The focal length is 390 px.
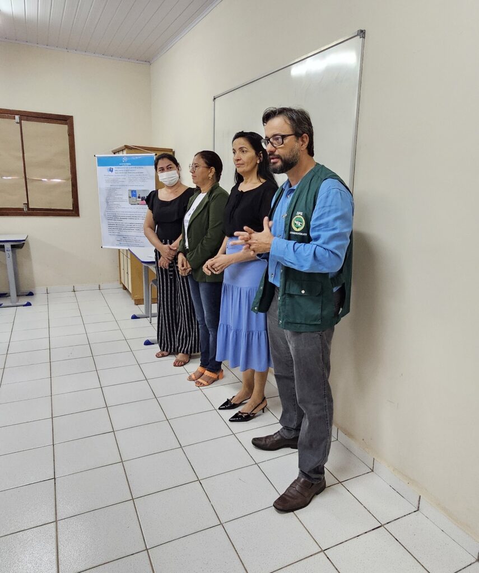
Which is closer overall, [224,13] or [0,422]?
[0,422]

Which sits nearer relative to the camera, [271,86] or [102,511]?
[102,511]

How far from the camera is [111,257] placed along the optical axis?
212 inches

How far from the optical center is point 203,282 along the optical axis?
254cm

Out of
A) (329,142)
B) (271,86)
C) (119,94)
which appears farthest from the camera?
(119,94)

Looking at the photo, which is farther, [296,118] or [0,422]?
[0,422]

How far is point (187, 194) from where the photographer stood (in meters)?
2.87

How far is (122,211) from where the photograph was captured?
401 cm

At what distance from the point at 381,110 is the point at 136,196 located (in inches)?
107

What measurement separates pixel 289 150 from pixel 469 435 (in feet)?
4.26

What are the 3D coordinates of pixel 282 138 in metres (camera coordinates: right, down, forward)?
(0.17, -0.59, 1.54)

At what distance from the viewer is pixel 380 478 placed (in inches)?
73.7

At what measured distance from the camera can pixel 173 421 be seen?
231 centimetres

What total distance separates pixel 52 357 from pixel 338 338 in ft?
7.65

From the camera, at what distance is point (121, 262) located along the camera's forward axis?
17.0 ft

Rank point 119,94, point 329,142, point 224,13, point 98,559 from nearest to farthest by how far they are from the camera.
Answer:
point 98,559
point 329,142
point 224,13
point 119,94

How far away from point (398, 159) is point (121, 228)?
304 cm

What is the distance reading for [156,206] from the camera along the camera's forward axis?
2.98m

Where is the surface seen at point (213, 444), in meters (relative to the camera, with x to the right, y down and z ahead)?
(-0.14, 0.85, 2.10)

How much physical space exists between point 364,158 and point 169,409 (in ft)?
5.99

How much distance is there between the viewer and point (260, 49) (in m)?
2.64

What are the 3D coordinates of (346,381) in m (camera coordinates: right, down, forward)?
(0.58, 0.51, 2.09)

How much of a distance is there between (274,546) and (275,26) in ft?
9.23
